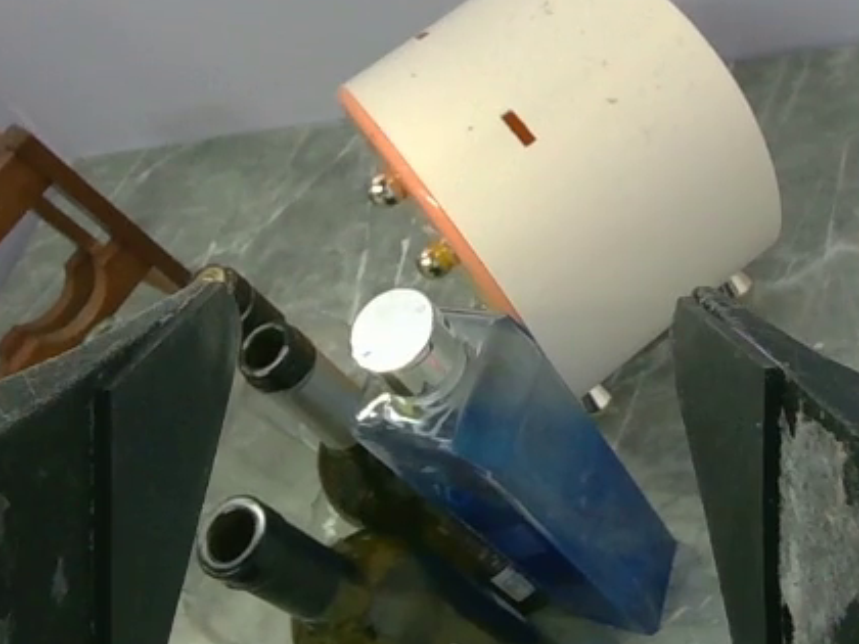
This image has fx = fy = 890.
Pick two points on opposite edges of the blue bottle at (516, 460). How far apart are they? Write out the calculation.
Physical size: about 7.2 cm
Endpoints: (464, 524), (572, 393)
Size in pixels = sqrt((572 - 464)^2 + (524 - 393)^2) = 170 px
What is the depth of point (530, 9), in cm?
49.2
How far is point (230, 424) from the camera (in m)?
0.723
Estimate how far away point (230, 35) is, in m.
0.863
